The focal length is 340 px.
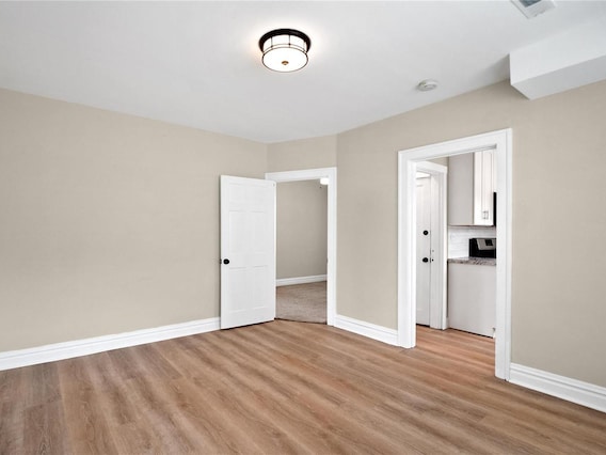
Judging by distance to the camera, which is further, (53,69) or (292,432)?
(53,69)

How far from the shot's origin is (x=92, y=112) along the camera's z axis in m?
3.65

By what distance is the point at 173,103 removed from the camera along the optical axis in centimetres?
358

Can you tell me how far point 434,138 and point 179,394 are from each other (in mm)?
3445

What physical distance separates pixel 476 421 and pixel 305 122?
3.43 meters

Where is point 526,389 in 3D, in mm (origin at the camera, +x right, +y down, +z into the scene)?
(1858, 1348, 2932)

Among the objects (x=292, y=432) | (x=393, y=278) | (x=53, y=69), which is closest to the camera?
(x=292, y=432)

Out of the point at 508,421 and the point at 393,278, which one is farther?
the point at 393,278

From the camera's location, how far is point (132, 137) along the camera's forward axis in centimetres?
393

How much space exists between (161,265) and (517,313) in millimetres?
3773

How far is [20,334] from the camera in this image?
322 centimetres

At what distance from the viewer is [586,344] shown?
269 cm

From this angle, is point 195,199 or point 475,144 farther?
point 195,199

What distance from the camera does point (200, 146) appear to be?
449 cm

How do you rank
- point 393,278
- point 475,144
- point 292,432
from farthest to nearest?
point 393,278
point 475,144
point 292,432

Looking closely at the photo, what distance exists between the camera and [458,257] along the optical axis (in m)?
4.94

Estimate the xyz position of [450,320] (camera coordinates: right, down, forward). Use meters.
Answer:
(2.01, 1.28, 4.76)

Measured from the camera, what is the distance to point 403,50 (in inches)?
103

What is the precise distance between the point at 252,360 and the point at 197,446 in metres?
1.42

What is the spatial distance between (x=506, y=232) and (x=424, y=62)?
1.63 m

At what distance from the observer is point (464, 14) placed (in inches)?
86.6

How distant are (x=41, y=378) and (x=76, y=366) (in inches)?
12.1

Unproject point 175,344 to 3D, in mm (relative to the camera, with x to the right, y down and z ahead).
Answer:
(-1507, 1376, 3967)
